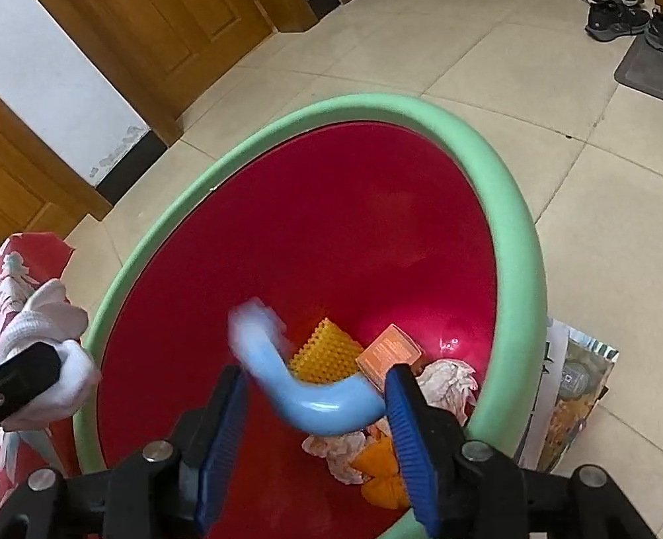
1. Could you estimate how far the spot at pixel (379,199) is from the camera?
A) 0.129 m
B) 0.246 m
B
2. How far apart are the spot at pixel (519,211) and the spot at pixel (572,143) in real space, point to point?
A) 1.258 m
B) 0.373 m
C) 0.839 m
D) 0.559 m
C
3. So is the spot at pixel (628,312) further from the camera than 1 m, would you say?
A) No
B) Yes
A
